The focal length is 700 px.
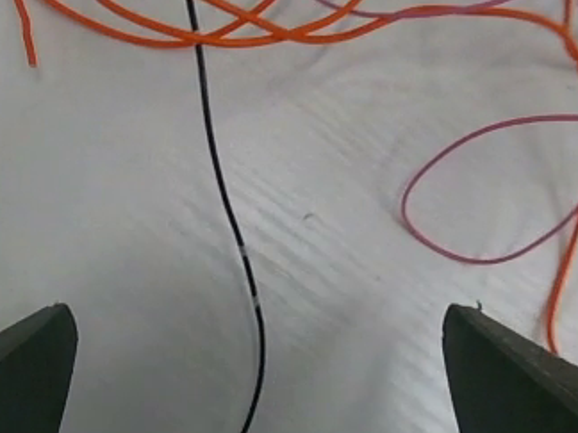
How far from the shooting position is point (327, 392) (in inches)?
6.52

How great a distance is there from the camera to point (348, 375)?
16.7 cm

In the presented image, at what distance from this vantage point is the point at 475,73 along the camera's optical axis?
18.1 centimetres

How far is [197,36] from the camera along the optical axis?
0.17m

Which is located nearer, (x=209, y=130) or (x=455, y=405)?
(x=455, y=405)

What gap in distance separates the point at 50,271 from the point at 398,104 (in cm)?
9.4

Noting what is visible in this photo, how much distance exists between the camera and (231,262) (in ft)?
0.55

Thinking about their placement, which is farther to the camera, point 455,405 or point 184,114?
point 184,114

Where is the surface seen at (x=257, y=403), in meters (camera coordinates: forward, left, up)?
(0.163, 0.009, -0.044)

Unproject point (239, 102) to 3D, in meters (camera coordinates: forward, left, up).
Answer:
(0.172, 0.013, 0.028)

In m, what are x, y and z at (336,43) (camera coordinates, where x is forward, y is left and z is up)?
(0.178, -0.010, 0.043)

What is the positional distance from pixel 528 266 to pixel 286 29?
0.08 metres

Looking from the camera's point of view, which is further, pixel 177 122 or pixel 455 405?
pixel 177 122

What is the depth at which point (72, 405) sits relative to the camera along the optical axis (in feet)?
0.52

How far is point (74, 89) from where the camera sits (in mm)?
168

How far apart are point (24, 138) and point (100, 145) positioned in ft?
0.06

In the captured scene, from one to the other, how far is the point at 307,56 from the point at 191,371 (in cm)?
8.2

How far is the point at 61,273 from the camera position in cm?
16.2

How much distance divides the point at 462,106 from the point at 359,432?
8.5 centimetres

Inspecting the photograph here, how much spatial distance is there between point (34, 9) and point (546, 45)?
0.13m

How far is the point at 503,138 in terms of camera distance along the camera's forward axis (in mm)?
180
